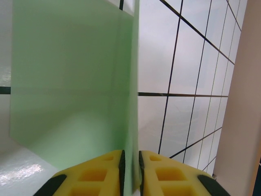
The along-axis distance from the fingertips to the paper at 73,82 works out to 0.04 m.
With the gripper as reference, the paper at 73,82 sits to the left.
